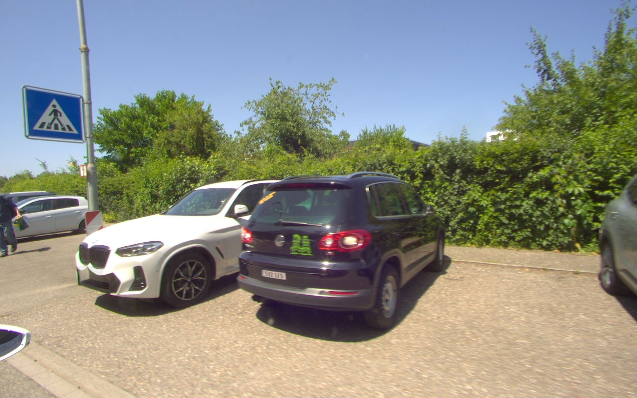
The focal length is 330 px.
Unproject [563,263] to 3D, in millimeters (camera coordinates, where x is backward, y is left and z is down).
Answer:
(-5743, -4316, 993)

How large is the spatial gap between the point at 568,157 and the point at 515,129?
3.62 m

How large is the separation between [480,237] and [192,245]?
239 inches

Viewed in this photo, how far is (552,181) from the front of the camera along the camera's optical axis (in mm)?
6599

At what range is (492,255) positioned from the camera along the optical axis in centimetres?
646

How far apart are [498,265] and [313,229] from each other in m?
4.34

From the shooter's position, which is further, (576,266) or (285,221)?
(576,266)

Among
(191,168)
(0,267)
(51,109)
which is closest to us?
(51,109)

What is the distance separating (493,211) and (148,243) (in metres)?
6.65

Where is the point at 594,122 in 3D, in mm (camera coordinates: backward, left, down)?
(-7823, -6626, -1902)

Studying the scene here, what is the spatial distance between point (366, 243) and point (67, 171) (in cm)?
2429

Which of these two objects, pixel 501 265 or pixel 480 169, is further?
pixel 480 169

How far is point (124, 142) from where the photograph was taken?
84.9ft

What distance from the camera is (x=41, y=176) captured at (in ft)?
72.4

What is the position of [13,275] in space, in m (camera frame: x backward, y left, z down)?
(-6.50, 6.09, 1.35)

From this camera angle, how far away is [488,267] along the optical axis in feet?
19.2

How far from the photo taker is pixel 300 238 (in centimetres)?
317

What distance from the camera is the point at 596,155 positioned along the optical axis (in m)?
6.55

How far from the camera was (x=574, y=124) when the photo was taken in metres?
8.50

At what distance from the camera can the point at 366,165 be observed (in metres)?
8.63

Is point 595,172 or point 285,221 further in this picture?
point 595,172

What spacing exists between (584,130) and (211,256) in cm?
883

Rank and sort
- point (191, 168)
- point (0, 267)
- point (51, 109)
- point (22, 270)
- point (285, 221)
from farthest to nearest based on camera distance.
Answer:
point (191, 168)
point (0, 267)
point (22, 270)
point (51, 109)
point (285, 221)
